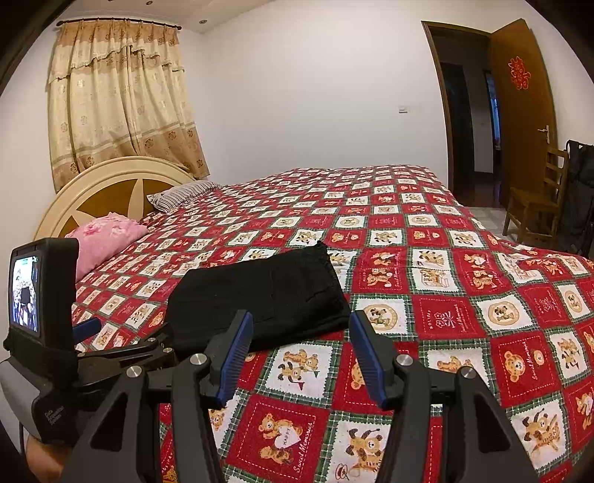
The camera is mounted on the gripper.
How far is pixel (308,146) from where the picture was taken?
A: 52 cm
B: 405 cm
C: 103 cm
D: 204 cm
D
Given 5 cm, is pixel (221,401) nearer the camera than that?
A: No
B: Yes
A
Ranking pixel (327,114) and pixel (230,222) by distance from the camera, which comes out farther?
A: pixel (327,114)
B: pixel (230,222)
A
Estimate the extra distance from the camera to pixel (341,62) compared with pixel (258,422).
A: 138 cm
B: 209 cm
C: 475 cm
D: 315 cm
A
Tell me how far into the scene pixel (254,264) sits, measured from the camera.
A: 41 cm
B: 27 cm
A
